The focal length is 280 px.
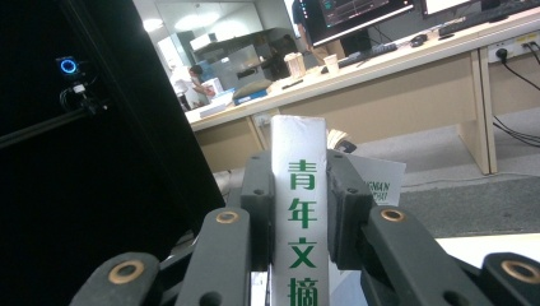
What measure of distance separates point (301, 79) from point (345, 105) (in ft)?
1.256

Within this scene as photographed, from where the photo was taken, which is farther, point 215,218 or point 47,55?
point 47,55

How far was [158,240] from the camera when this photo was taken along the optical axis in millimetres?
1558

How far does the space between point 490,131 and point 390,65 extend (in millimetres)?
602

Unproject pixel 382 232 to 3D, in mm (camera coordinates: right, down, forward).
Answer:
(27, 19, 66)

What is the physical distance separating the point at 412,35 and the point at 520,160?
929 millimetres

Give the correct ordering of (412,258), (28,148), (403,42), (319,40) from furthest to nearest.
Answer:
1. (319,40)
2. (403,42)
3. (28,148)
4. (412,258)

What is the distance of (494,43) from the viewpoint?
1.176m

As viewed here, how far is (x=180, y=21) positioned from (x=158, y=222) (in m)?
3.012

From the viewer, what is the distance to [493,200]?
1.290m

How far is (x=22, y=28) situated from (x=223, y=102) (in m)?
1.053

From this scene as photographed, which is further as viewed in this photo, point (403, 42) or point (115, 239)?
point (403, 42)

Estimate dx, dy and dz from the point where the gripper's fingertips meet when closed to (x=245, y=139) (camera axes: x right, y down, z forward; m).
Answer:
(-0.168, -0.098, 1.690)

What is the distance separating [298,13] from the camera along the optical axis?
178.2 cm

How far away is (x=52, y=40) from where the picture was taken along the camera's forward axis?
4.002 feet

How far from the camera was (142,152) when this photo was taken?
1.516 metres

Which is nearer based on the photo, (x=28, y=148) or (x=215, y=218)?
(x=215, y=218)

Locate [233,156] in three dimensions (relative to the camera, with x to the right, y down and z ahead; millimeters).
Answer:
(-246, 17, 1894)

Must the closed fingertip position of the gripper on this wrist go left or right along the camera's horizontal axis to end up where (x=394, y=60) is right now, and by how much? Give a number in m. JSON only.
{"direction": "right", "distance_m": 0.600}

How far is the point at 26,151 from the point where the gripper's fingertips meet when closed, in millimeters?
1347

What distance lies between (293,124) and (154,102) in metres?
1.470

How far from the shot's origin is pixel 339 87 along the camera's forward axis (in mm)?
1456

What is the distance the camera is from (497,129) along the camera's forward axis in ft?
5.761

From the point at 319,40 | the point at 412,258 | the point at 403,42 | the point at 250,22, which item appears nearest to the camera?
the point at 412,258

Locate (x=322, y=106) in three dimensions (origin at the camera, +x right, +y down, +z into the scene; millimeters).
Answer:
(295, -263, 1544)

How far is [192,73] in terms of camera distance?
3548mm

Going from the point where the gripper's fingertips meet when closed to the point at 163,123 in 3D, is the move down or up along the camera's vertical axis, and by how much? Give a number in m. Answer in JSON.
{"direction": "up", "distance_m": 0.167}
